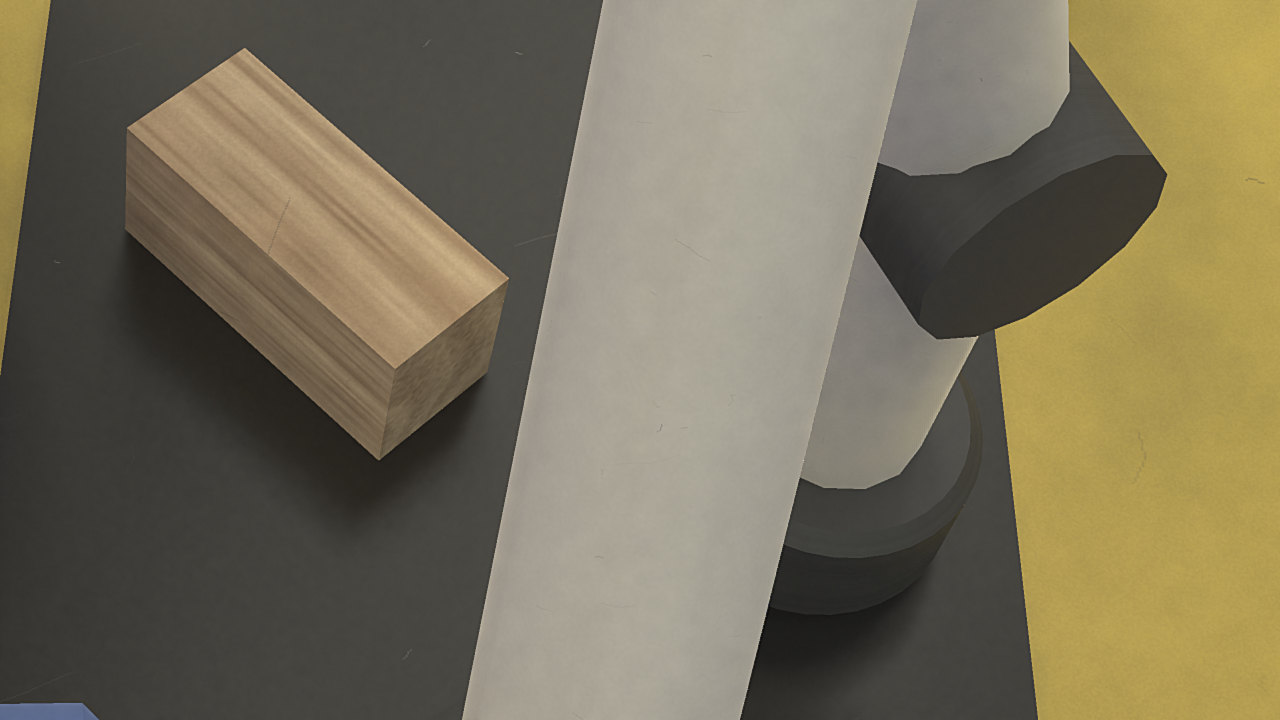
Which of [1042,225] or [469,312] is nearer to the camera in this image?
[1042,225]

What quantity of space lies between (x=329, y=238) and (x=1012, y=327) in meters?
0.18

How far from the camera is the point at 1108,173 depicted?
0.46 metres

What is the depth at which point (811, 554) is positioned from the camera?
555 mm

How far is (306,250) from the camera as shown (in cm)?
56.4

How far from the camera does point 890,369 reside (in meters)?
0.52

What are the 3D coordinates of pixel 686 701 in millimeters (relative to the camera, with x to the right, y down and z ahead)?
(7, 48, 366)

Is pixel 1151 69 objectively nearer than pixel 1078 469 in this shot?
No

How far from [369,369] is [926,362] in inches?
4.86

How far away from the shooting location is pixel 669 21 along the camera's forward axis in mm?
328

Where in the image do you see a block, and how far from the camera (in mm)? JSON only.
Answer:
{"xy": [312, 251], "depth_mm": 564}

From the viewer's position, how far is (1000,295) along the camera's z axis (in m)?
0.48

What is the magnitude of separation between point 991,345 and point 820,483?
0.09 m

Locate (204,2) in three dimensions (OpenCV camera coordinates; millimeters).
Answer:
(-109, -89, 645)

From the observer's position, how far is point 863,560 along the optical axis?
55.7 centimetres

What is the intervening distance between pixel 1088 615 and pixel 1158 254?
109mm

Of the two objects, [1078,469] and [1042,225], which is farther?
[1078,469]

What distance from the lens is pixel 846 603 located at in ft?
1.89
